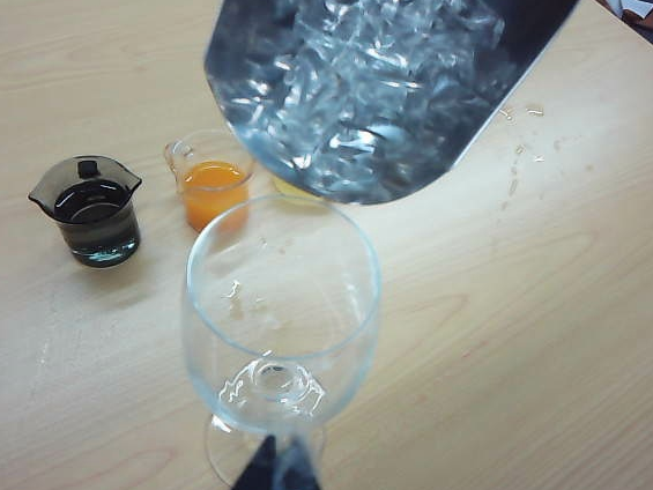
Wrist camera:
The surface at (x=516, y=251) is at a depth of 17.6 in.
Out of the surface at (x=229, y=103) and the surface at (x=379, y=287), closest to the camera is the surface at (x=229, y=103).
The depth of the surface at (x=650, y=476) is 13.9 in.
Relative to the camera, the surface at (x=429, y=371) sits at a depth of 14.8 in.
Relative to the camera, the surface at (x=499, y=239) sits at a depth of 17.8 in.
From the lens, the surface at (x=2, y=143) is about 17.3 in away.
